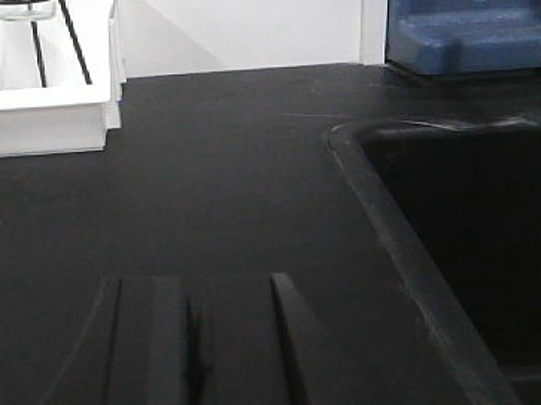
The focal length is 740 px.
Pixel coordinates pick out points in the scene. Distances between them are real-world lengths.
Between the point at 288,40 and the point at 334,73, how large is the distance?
6.8 cm

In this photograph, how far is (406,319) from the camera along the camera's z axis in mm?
427

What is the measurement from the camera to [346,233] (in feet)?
1.676

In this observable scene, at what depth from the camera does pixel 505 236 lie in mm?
719

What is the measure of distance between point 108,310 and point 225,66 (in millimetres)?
753

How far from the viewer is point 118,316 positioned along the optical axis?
0.103 m

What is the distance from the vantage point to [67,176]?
592 mm

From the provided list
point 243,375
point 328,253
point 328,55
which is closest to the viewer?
point 243,375

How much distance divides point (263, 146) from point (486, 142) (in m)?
0.198

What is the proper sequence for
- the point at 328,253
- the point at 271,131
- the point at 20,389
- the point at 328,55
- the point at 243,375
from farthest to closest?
the point at 328,55 > the point at 271,131 > the point at 328,253 > the point at 20,389 > the point at 243,375

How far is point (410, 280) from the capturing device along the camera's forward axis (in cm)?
46.0

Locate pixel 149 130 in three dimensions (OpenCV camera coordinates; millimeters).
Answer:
(-112, -67, 682)

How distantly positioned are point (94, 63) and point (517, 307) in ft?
1.518

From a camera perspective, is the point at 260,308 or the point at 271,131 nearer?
the point at 260,308

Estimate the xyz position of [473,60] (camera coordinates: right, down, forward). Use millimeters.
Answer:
(199, -141, 747)

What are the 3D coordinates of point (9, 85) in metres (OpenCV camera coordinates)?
(-0.260, -0.116, 0.713)

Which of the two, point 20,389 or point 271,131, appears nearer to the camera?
point 20,389

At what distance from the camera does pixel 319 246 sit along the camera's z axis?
49.6 cm

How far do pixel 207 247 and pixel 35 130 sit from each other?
0.724 feet

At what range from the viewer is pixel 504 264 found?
734 mm

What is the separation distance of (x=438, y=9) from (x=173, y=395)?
78.2cm

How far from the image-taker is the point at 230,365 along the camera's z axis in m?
0.096

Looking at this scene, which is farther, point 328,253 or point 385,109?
point 385,109
